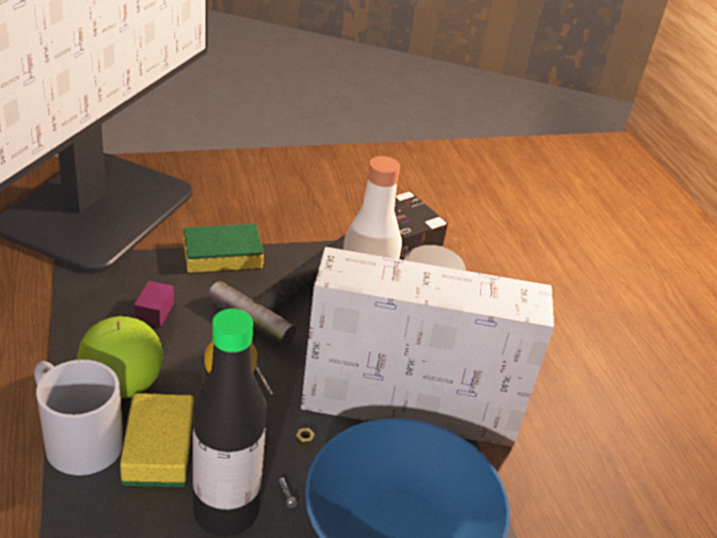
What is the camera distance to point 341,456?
846 mm

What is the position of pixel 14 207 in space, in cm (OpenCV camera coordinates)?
(-43.4, -7.7, 112.0)

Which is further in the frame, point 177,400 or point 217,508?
point 177,400

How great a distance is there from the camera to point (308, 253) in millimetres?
1132

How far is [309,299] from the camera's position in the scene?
106.2 cm

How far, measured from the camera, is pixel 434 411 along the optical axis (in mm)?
900

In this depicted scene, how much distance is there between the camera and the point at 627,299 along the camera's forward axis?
3.724ft

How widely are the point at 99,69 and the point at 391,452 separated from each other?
22.09 inches

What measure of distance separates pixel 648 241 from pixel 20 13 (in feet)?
2.790

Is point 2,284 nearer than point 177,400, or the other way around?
point 177,400

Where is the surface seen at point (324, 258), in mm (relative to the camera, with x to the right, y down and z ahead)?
(-32, -10, 853)

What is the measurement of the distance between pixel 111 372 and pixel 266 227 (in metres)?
0.386

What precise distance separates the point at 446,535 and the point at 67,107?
62.6cm

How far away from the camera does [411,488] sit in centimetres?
85.5

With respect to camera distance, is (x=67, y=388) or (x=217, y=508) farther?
(x=67, y=388)

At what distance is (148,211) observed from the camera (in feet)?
3.759

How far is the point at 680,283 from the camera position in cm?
117.5
